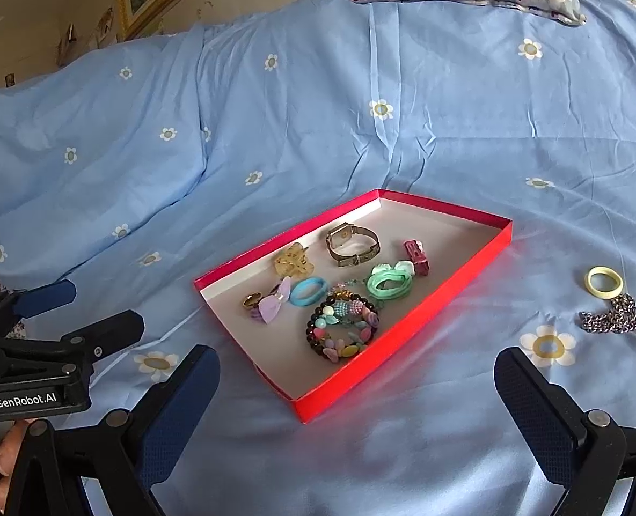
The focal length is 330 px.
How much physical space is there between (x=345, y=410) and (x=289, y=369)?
6.3 cm

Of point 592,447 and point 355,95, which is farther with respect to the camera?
point 355,95

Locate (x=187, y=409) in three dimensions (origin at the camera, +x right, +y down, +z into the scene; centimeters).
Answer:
(-3.9, 4.4, 8.4)

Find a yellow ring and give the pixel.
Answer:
(604, 282)

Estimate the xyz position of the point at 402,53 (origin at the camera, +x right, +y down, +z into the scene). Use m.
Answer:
(0.157, -0.407, 0.550)

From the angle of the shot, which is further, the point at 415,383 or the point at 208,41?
the point at 208,41

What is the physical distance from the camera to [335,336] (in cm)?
26.2

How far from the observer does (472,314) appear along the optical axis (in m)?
0.24

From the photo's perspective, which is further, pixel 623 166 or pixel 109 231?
pixel 109 231

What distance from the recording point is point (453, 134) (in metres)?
0.52

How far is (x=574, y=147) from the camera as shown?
0.39m

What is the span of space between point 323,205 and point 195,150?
20.56 inches

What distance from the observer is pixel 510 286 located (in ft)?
0.84

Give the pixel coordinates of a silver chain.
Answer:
(614, 315)

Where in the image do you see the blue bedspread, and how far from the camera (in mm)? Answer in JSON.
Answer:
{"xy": [455, 464], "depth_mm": 135}

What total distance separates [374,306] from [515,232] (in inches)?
7.31

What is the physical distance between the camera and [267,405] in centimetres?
21.7

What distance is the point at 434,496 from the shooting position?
12.3 cm

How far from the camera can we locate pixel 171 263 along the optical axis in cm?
49.5

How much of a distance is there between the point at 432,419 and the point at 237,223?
46.0cm

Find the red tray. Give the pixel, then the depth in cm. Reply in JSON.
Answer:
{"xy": [404, 330], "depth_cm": 22.9}
